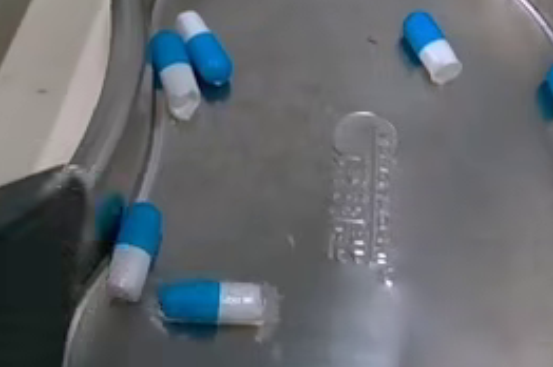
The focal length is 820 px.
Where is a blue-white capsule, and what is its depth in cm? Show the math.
Position in the image: (140, 233)
Edge pixels: (123, 297), (148, 204)
Size in pixels = √((148 − 123)² + (297 − 204)²) = 96 px
True size ≈ 1.8 cm
Distance from the camera = focal length × true size / size in pixels = 820 × 1.8 / 96 = 15.4 cm
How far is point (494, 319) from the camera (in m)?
0.161
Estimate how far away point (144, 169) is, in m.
0.164
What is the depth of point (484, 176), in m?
0.181
